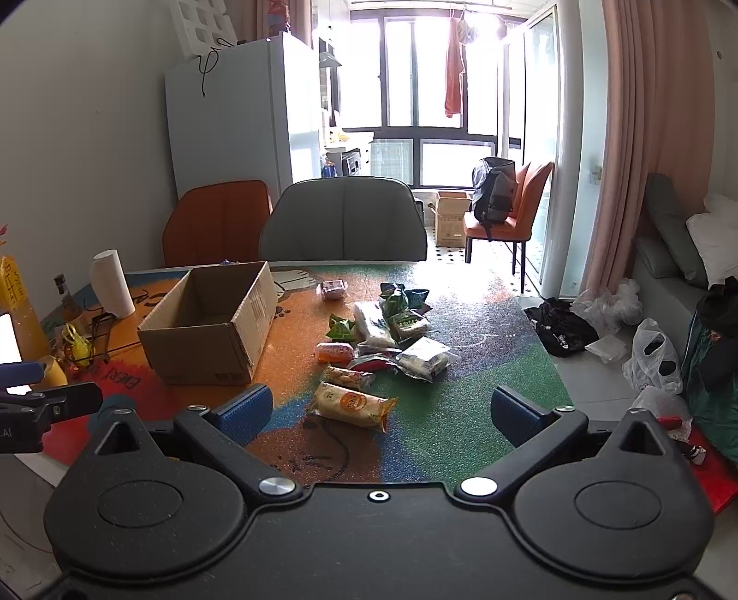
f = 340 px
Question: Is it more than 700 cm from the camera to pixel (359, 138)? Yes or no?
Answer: no

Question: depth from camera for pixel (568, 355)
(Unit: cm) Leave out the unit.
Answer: 156.7

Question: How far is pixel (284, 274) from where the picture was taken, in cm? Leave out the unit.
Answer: 73.5

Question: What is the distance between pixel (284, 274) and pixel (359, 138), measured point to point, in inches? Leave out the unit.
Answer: 103.5

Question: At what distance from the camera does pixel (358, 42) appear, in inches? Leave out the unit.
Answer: 101.4

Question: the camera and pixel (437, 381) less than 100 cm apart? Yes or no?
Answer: yes

